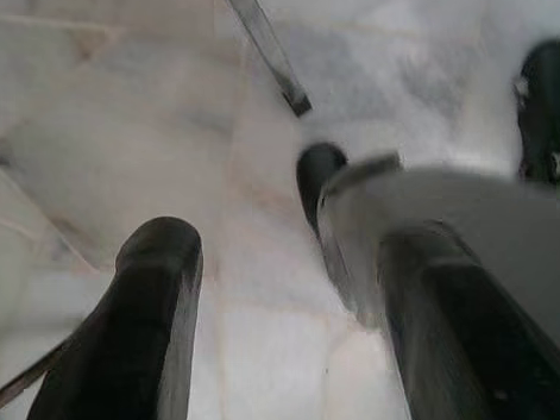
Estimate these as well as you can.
real distance point column 485, row 279 to point column 338, row 36: 53 centimetres
closer one (point column 485, row 279, point column 433, row 12): Point column 485, row 279
point column 41, row 94 depth from viewpoint: 57 centimetres
